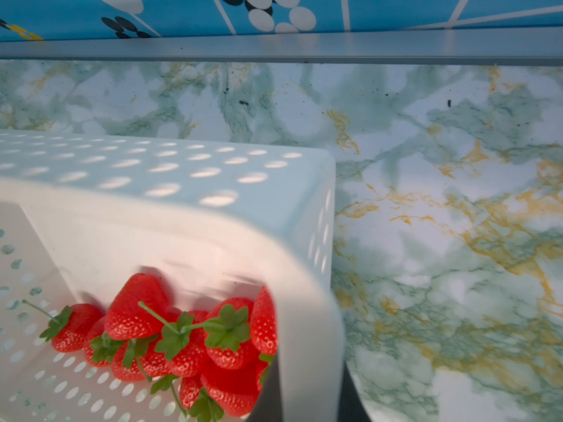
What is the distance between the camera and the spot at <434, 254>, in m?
0.162 m.
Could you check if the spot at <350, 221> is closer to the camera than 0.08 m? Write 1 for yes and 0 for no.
0
